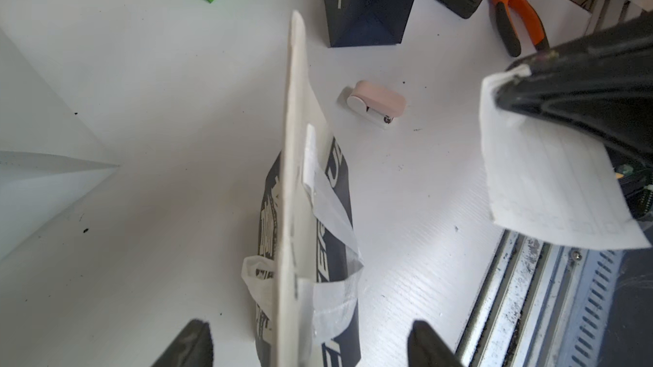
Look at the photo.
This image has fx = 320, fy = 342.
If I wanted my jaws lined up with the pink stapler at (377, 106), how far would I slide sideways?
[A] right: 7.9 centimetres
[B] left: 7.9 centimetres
A
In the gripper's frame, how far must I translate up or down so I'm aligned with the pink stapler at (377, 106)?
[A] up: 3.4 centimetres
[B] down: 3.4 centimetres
B
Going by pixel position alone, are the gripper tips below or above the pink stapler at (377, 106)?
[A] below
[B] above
A
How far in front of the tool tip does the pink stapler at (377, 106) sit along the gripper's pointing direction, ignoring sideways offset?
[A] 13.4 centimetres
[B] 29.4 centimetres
B
